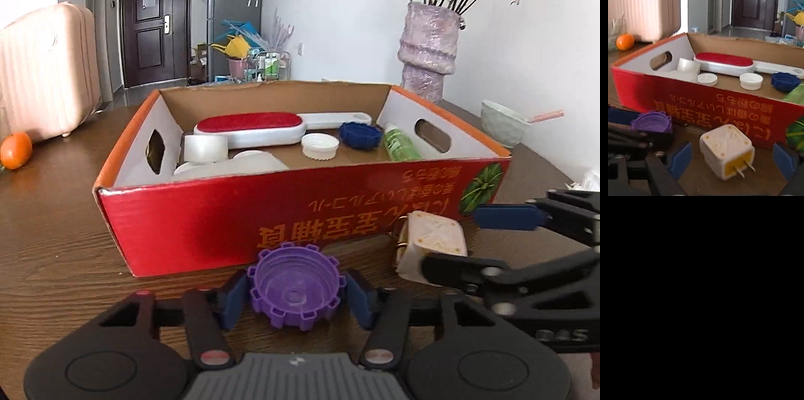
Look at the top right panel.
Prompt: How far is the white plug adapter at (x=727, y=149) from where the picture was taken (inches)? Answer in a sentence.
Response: It's about 7 in away.

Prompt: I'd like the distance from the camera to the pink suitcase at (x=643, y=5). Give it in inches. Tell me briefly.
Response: Roughly 22 in.

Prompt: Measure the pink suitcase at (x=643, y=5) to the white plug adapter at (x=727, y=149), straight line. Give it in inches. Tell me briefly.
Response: About 23 in apart.

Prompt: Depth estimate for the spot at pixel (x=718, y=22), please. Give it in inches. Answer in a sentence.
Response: It's 158 in away.

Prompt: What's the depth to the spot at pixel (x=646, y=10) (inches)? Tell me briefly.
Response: 22 in or so.

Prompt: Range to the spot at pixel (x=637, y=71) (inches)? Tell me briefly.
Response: 12 in from the camera.

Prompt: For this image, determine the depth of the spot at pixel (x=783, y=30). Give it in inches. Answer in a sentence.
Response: I'd say 109 in.

